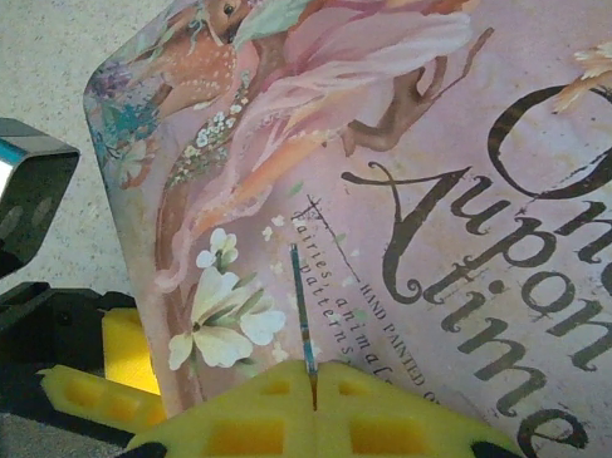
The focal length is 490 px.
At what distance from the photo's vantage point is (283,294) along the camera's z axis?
11.3 centimetres

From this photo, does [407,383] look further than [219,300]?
No

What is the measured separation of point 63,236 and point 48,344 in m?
0.152

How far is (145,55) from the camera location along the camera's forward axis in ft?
0.567

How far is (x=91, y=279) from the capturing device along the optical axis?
280mm

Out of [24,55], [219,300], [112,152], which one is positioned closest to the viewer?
[219,300]

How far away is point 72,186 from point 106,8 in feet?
0.533

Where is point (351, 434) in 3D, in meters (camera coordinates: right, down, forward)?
(0.006, 0.029, 0.070)

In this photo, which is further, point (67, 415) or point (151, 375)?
point (151, 375)

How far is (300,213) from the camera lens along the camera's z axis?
117mm

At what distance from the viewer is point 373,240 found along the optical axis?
0.348ft

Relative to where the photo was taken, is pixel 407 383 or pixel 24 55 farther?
pixel 24 55

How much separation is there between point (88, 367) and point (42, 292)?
0.133 ft

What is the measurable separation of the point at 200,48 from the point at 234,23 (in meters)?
0.015

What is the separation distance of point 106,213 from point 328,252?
0.727 feet

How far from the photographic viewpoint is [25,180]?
0.131 meters

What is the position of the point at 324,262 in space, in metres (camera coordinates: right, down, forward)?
(0.004, 0.007, 0.110)

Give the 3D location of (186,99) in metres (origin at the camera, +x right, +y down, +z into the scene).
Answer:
(-0.037, -0.041, 0.152)

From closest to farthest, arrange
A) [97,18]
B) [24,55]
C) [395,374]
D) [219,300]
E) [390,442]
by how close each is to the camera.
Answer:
[390,442]
[395,374]
[219,300]
[97,18]
[24,55]

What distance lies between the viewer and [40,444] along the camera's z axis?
119 mm

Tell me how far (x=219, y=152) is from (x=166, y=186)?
20 mm

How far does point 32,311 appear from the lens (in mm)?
164

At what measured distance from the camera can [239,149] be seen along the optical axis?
135 mm
